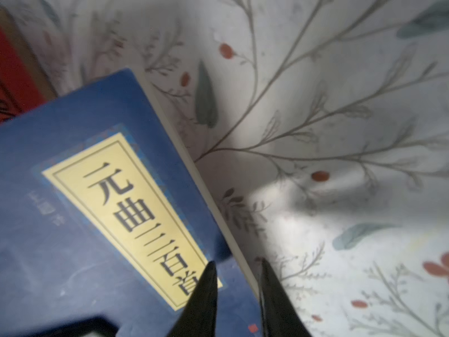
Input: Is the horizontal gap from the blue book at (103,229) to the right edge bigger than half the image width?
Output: yes
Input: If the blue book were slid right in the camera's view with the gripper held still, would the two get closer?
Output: yes
